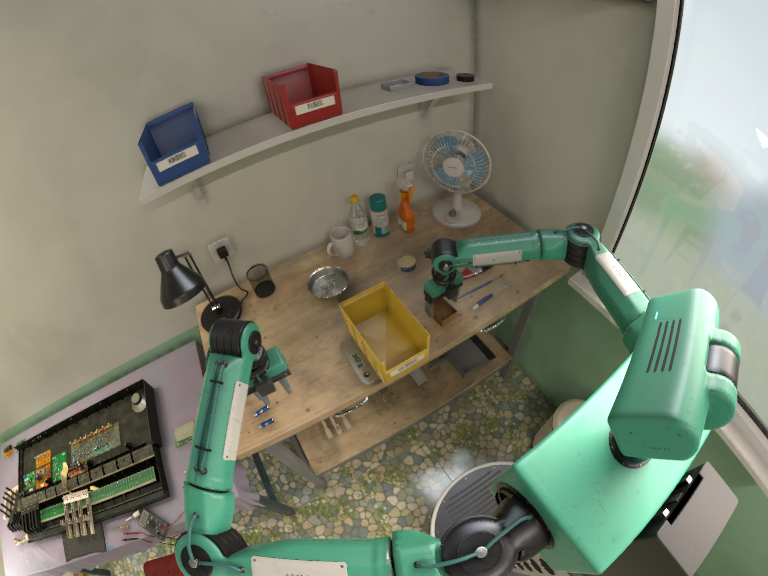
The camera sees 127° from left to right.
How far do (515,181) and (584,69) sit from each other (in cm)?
57.9

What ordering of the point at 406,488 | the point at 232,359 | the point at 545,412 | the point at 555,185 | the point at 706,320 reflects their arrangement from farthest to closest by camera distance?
the point at 545,412
the point at 406,488
the point at 555,185
the point at 232,359
the point at 706,320

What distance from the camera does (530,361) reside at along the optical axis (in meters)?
1.760

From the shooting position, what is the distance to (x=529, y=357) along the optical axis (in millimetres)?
1754

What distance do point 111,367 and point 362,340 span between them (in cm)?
116.3

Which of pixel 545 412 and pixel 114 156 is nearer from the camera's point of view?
pixel 114 156

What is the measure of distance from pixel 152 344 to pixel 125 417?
330 mm

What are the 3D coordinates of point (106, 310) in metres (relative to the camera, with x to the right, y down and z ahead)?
(-1.032, 0.084, 0.998)

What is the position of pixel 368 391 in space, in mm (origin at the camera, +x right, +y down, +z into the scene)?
(-43, 290, 941)

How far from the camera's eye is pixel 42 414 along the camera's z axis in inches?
40.02

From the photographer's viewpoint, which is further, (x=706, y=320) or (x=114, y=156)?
(x=114, y=156)

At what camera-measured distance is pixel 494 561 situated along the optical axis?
321 millimetres

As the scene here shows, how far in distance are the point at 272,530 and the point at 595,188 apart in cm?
203.2

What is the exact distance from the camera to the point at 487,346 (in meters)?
1.729

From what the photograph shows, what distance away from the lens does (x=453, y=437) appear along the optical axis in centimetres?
165.8

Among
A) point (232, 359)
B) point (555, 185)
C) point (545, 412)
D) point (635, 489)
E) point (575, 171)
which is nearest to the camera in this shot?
point (635, 489)

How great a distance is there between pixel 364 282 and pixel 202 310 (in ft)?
2.077

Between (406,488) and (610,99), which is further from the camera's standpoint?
(406,488)

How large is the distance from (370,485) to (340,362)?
0.924 m

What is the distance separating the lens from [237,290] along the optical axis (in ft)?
4.098

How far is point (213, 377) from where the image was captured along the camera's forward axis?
18.77 inches

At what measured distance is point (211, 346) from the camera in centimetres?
51.6

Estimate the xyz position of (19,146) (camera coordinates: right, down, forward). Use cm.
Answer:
(-102.8, -39.9, 52.2)
